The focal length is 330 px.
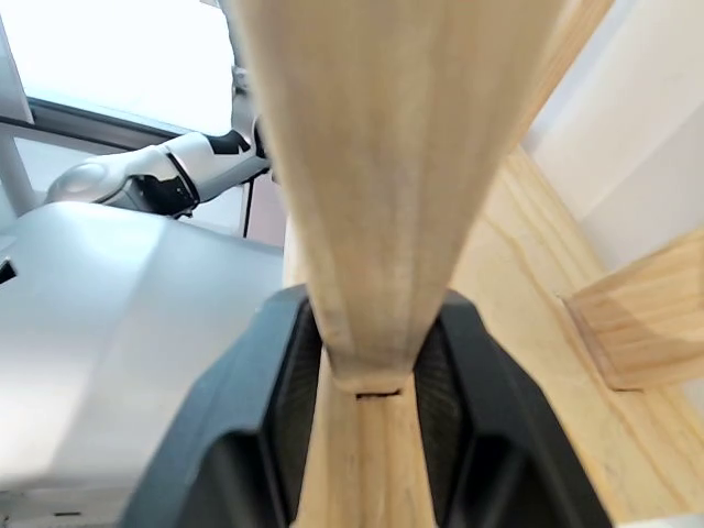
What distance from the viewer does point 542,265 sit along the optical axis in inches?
6.81

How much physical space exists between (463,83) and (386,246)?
24 mm

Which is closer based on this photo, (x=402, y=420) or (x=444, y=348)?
(x=444, y=348)

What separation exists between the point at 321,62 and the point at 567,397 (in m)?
0.141

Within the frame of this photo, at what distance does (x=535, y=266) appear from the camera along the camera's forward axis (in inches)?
6.77

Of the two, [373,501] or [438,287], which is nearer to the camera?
[438,287]

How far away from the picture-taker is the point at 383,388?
0.098m

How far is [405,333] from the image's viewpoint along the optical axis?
0.225 ft

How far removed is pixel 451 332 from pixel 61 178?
388mm

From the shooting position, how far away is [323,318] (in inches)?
2.62

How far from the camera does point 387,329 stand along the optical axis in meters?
0.067

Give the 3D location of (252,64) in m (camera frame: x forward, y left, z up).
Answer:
(0.036, 0.012, 0.023)

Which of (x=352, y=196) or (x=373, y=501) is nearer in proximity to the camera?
(x=352, y=196)

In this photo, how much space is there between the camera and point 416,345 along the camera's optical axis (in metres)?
0.073

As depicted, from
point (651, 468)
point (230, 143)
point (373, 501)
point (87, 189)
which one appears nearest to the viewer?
point (373, 501)

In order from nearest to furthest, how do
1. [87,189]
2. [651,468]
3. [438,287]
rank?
1. [438,287]
2. [651,468]
3. [87,189]

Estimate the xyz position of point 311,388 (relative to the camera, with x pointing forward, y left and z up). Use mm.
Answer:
(72, 10, -24)

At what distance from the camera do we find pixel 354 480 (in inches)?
3.59

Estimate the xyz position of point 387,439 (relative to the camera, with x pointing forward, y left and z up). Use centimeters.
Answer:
(9.9, -0.8, -4.7)

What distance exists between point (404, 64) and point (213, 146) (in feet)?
1.329

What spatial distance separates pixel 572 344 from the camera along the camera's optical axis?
14.0 centimetres
